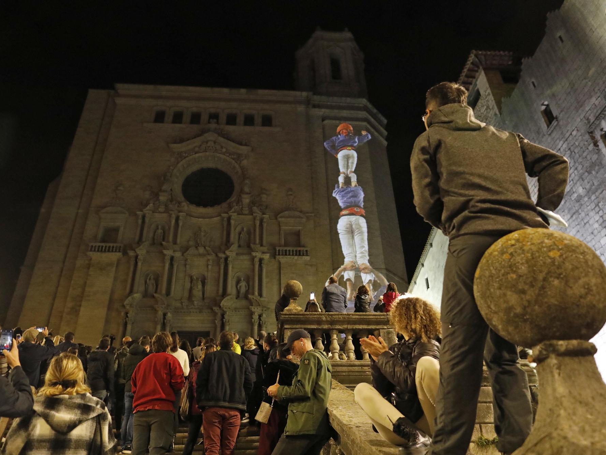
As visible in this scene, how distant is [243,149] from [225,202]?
12.1 feet

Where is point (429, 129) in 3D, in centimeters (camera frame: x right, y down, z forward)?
(75, -58, 254)

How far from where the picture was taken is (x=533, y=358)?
1.67 metres

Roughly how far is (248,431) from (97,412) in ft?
12.3

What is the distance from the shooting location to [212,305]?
72.1 feet

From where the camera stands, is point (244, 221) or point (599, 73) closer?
point (599, 73)

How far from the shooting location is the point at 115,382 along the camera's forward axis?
8.19 metres

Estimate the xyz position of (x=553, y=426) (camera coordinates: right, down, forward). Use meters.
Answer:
(0.86, 0.68, 1.45)

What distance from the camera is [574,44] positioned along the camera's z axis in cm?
1157

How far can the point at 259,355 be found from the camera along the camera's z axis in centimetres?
760

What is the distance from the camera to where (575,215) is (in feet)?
38.0

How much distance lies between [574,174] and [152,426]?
12.0 meters

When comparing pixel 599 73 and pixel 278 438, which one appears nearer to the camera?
pixel 278 438

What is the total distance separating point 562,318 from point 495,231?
1.99 feet

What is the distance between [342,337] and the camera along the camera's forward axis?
836cm

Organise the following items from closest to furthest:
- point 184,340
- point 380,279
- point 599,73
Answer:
point 184,340 → point 599,73 → point 380,279

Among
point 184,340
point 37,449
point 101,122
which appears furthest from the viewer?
point 101,122

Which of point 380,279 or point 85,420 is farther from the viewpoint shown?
point 380,279

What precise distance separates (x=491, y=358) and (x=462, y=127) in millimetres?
1286

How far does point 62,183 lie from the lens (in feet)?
81.3

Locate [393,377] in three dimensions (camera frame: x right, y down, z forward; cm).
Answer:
(59, 98, 278)

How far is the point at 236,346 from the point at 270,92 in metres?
23.7

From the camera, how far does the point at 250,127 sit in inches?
1090
